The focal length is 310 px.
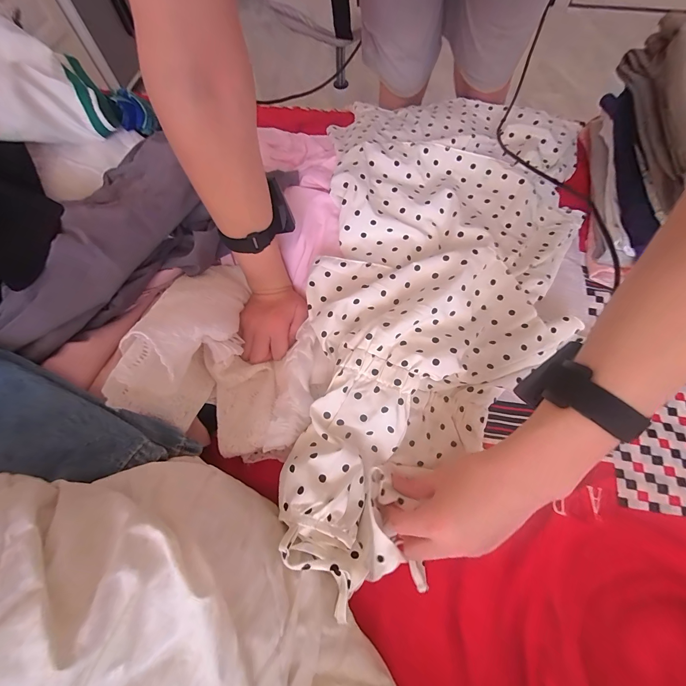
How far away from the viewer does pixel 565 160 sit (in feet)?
1.718

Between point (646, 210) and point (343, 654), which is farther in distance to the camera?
point (646, 210)

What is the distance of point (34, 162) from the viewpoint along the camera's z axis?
411mm

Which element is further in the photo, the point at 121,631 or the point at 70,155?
the point at 70,155

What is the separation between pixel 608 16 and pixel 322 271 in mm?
2076

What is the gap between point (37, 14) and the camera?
941mm

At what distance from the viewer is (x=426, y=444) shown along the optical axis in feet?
1.186

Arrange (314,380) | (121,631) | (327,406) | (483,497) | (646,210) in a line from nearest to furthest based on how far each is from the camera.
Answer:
(121,631) < (483,497) < (327,406) < (314,380) < (646,210)

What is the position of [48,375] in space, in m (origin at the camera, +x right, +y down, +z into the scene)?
(-0.296, 0.032, 0.312)

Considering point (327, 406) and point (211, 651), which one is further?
point (327, 406)

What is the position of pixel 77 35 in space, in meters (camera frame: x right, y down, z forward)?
(-0.914, -1.059, 1.068)

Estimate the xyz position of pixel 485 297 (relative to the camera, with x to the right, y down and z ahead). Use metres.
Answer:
(0.183, -0.059, 0.399)

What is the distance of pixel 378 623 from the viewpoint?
1.016 ft

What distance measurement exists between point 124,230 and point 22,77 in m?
0.266

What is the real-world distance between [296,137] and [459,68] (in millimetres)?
371

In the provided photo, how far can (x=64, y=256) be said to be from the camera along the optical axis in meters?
0.325

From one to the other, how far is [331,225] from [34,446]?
1.358ft

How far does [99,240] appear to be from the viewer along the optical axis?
1.108 feet

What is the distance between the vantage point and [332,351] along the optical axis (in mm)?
385

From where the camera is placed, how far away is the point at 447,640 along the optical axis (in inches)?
11.95

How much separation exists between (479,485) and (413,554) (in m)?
0.100

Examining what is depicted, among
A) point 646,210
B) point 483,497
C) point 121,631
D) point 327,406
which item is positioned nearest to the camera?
point 121,631

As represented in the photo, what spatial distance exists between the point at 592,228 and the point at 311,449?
54.3 centimetres
